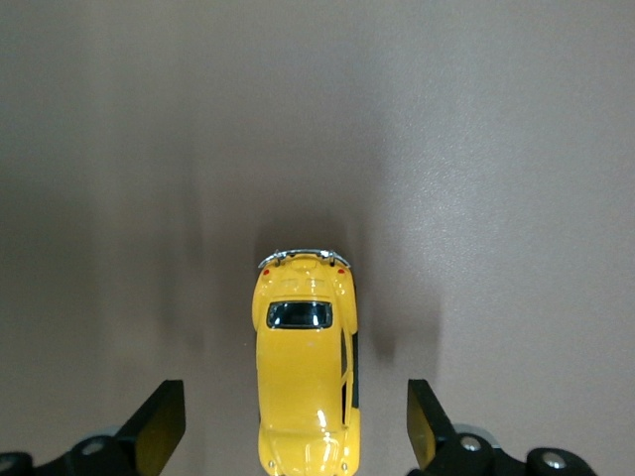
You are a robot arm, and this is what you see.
- i need the depth for the car at pixel (307, 368)
- The car at pixel (307, 368) sits about 15.0 cm away.
- Where does the car at pixel (307, 368) sit laterally compared with the fingertips?
- 0.5 cm right, roughly.
